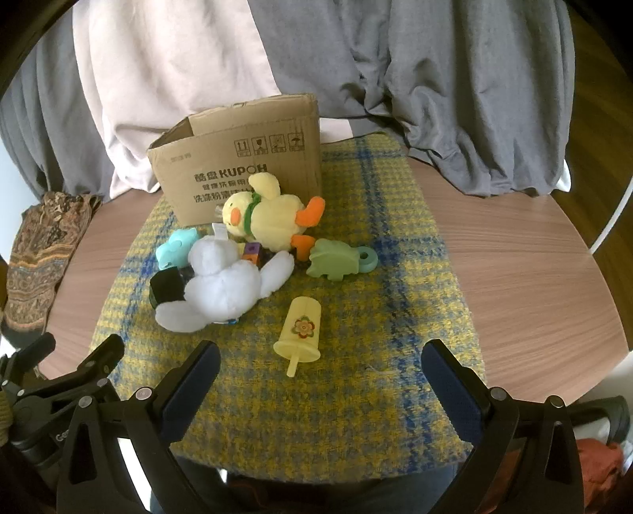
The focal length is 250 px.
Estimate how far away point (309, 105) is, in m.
0.325
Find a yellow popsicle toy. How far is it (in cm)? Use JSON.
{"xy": [297, 345], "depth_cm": 20.5}
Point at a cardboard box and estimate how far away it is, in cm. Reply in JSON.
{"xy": [205, 159], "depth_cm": 26.0}
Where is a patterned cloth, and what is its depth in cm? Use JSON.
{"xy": [359, 412], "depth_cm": 19.3}
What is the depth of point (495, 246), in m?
0.304
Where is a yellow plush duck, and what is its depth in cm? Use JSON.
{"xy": [269, 216], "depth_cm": 27.1}
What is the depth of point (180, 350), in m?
0.237
